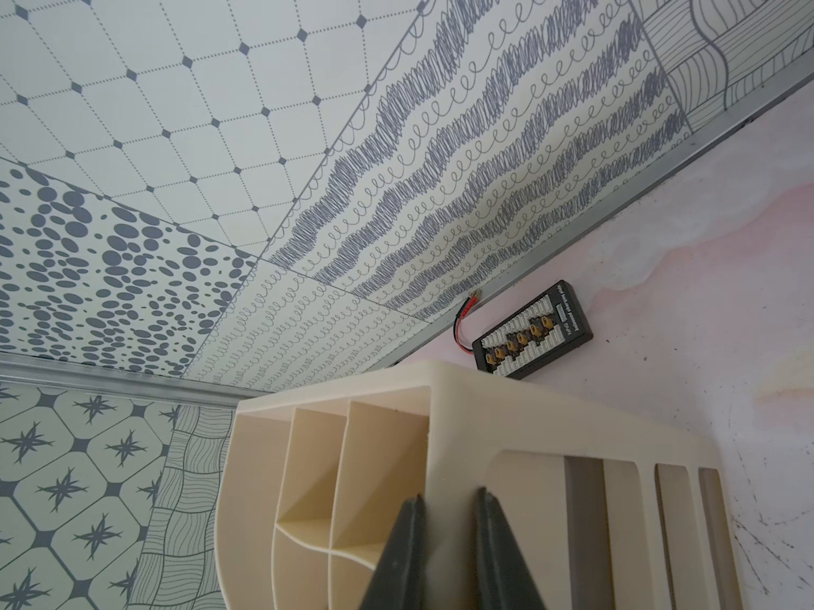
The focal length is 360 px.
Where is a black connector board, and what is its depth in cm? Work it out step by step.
Pixel: (544, 330)
Endpoints: (515, 312), (545, 364)
Apparent span = sqrt((545 - 515)^2 + (364 - 312)^2) = 60 px
True span ≈ 6.9 cm
Distance = focal length * true span / apparent span = 360 * 6.9 / 60 = 41.4 cm
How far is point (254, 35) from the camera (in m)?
0.26
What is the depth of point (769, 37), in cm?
29.8
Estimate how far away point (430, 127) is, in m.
0.33
